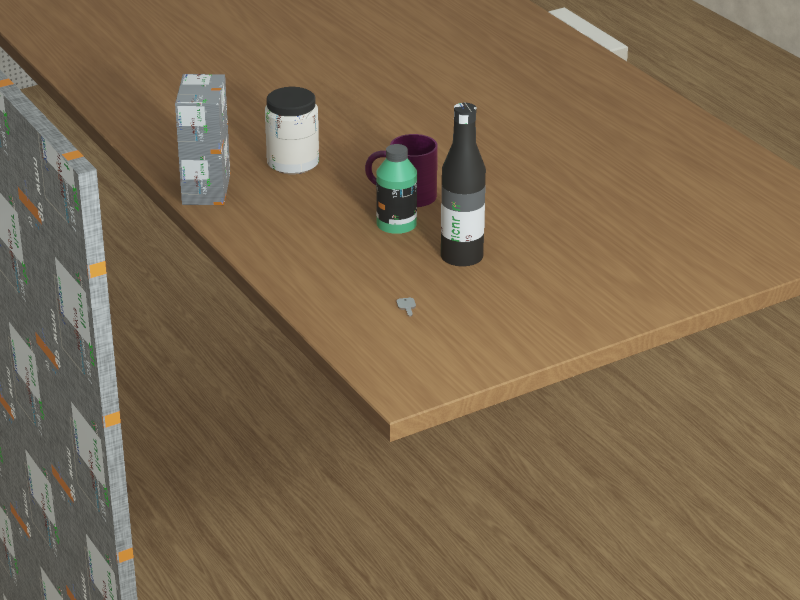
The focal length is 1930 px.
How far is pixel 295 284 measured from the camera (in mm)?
2645

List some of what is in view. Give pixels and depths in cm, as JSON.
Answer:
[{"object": "jar", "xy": [292, 130], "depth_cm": 285.9}]

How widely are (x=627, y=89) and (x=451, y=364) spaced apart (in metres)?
0.844

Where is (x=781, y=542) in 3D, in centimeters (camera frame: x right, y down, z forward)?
(69.6, 44.3, 352.8)

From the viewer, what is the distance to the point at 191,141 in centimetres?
277.0

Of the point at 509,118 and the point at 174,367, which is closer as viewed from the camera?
the point at 509,118

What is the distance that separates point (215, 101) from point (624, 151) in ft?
2.130

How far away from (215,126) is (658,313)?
2.250 feet

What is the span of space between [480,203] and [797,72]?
2.736 metres

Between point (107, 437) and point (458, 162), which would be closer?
point (107, 437)

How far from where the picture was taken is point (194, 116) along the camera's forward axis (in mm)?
2748

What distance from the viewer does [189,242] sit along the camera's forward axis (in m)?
4.419

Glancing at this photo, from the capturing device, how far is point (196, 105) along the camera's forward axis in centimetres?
273.9

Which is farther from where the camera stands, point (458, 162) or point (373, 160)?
point (373, 160)

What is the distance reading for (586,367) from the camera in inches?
99.02

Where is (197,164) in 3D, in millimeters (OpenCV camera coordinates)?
(-292, -196, 2790)

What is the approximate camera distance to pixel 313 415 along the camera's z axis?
385.7 cm

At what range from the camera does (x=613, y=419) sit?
384.7 cm
